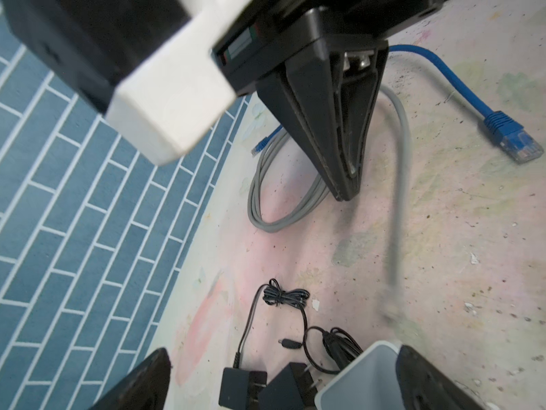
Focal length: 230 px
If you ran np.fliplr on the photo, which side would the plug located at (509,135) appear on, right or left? Left.
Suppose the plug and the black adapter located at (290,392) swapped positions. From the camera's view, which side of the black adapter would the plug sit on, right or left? Left.
